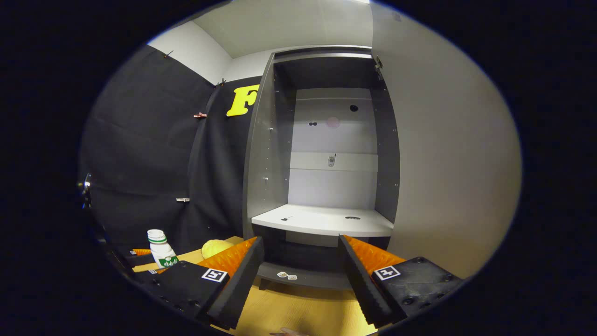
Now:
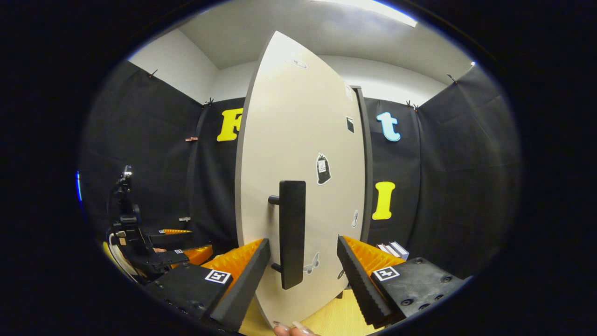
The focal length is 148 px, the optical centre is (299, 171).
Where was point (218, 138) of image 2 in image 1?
[228, 113]
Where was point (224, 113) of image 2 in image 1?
[236, 90]
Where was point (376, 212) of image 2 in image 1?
hidden
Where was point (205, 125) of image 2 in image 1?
[216, 103]
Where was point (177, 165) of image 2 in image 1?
[181, 141]
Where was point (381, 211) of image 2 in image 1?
hidden
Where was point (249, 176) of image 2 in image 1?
moved
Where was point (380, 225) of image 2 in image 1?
hidden
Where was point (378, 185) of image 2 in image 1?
hidden
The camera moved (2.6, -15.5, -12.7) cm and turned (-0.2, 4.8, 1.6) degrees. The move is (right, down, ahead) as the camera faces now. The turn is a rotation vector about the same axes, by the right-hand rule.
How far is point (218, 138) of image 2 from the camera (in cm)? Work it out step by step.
In image 1: (228, 113)
Lens distortion: too large to triangulate
Depth ≈ 91.3 cm
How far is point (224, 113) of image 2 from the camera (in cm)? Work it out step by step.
In image 1: (236, 90)
Lens distortion: too large to triangulate
Depth ≈ 94.0 cm
